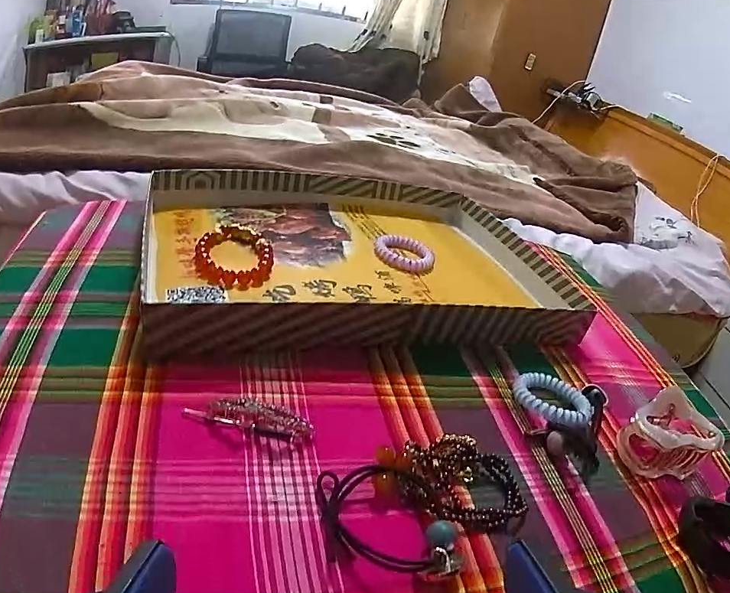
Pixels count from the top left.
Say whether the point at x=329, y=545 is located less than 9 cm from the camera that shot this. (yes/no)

No

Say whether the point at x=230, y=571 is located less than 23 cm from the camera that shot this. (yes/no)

Yes

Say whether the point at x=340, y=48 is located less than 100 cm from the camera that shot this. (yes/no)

No

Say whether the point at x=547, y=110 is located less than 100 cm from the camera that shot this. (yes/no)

No

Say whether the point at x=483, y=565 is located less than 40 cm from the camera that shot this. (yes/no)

Yes

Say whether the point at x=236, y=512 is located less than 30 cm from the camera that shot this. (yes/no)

Yes

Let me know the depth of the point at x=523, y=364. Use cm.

31.3 cm

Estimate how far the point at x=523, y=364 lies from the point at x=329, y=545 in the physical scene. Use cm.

20.2 cm

